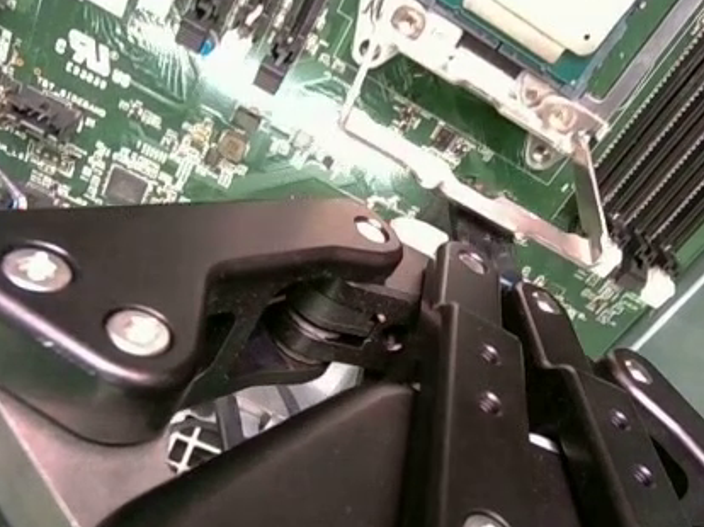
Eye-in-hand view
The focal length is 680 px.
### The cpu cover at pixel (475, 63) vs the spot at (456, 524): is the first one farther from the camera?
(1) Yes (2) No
(1)

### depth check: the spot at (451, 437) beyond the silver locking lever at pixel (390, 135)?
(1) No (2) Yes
(1)

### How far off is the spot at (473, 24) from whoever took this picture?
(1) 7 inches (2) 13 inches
(1)

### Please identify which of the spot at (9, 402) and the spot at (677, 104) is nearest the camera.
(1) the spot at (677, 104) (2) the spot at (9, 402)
(2)

